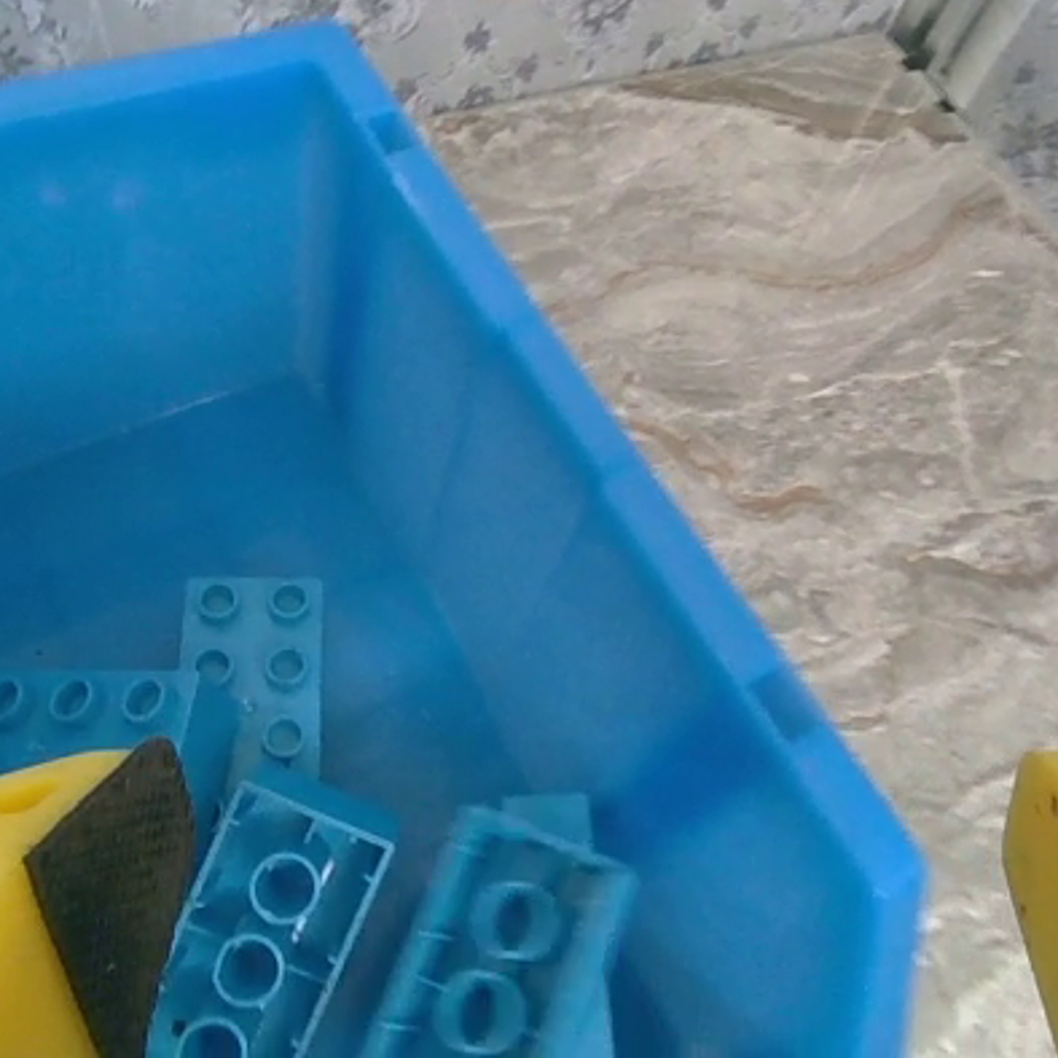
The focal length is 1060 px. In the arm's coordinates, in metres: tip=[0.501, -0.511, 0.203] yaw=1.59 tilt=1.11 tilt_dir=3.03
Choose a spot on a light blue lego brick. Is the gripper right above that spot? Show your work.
Light blue lego brick: at (522, 917)
Where the gripper would land: (418, 1016)
Error right in the picture ≈ 0.019 m
Error up in the picture ≈ 0.019 m
Picture right, in the arm's axes = (cos(yaw), sin(yaw)) = (cos(1.59), sin(1.59)) = (-0.019, 1.000)
Picture up, in the arm's axes = (-sin(yaw), cos(yaw)) = (-1.000, -0.019)
Move = error right × picture right + error up × picture up = 0.019 × (-0.019, 1.000) + 0.019 × (-1.000, -0.019) = (-0.019, 0.019) m
Target = tip + move = (0.501, -0.511) + (-0.019, 0.019) = (0.482, -0.492) m
Distance to move = √((-0.019)² + 0.019²) = 0.027 m
Lined up (within 0.02 m)? 0.027 ≥ 0.02, so no
